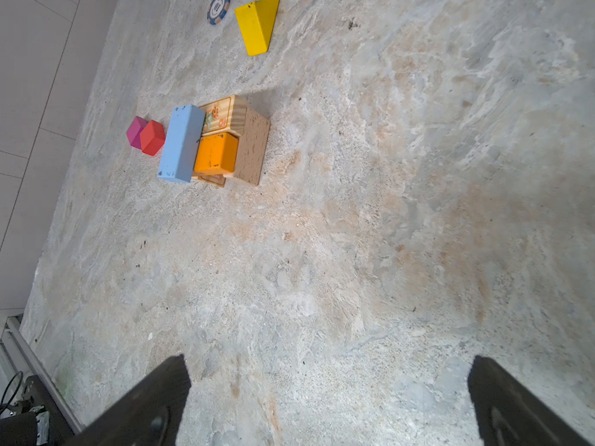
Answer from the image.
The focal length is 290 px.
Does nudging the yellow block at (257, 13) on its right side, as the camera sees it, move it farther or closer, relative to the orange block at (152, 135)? closer
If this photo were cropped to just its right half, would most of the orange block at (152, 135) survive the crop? no
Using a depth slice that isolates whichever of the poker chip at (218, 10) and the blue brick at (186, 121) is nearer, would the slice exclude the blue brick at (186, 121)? no
